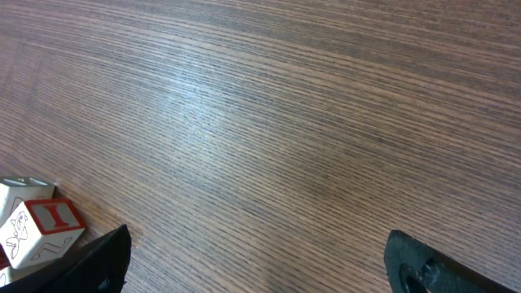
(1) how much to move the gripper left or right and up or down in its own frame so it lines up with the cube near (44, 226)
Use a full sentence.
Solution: It's 13 cm to the left and 4 cm down in the gripper's frame.
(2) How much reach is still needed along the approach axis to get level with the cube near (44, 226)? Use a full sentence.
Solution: The fingertips would come level with the cube near (44, 226) after a forward move of 5 cm.
